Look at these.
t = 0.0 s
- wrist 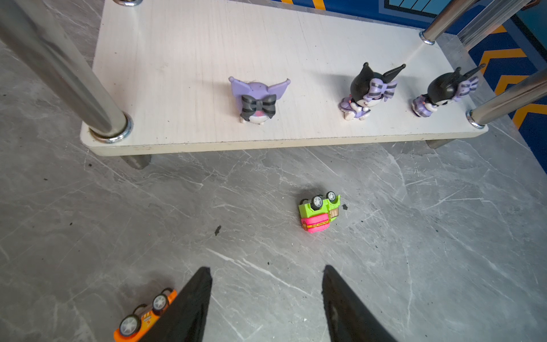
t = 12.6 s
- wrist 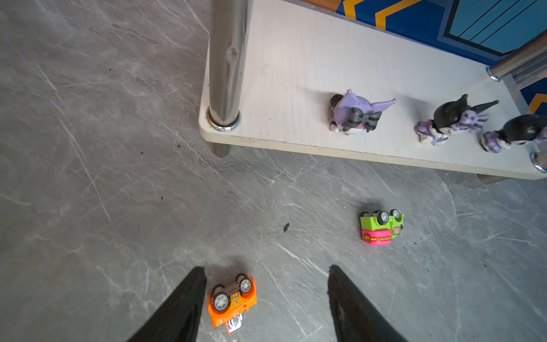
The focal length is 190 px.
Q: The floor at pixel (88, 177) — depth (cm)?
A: Close to 18.9 centimeters.
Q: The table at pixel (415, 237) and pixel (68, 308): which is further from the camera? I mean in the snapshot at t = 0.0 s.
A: I'd go with the table at pixel (415, 237).
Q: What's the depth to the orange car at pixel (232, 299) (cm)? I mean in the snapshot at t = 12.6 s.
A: About 16.3 centimeters.
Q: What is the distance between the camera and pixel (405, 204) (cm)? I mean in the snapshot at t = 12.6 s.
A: Looks like 27.9 centimeters.
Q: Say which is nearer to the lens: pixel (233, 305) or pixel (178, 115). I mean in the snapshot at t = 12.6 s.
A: Pixel (233, 305) is nearer.
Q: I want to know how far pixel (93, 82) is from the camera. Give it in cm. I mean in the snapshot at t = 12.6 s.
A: Roughly 22.1 centimeters from the viewpoint.
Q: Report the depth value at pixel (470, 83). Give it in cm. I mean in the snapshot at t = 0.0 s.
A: Around 20.8 centimeters.
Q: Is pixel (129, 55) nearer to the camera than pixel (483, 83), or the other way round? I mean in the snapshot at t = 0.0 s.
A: pixel (129, 55)
